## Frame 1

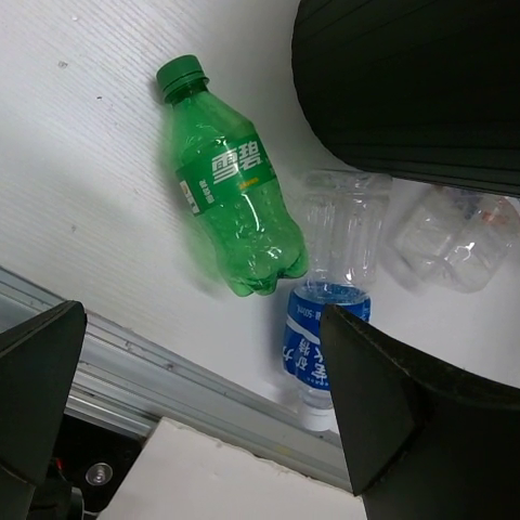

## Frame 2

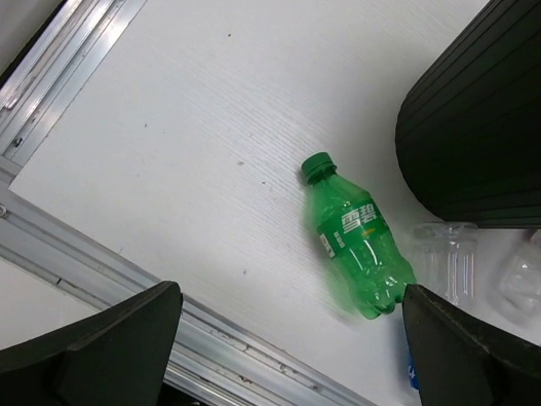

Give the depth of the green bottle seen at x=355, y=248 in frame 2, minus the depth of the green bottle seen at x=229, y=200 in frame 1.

8.8 centimetres.

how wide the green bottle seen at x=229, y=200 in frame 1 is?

Roughly 6.0 centimetres.

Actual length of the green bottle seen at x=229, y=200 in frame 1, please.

Roughly 15.9 centimetres.

